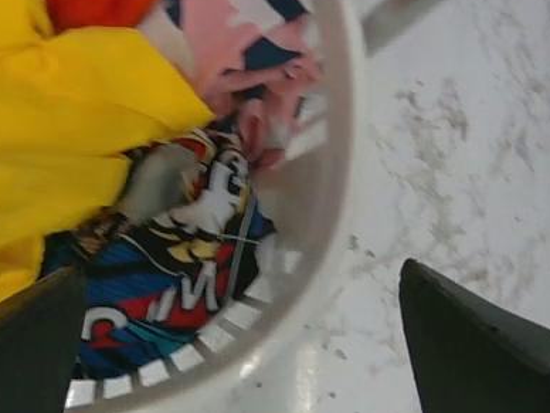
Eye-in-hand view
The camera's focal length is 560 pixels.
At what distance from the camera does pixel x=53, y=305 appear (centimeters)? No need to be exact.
12 centimeters.
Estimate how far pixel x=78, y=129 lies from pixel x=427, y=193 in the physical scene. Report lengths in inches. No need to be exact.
13 inches.
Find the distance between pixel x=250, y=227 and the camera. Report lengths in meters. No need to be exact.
0.33 meters.
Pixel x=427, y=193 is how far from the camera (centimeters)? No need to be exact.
51 centimeters.
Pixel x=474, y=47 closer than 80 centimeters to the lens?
Yes.
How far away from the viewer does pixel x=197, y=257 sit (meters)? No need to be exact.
0.30 meters.
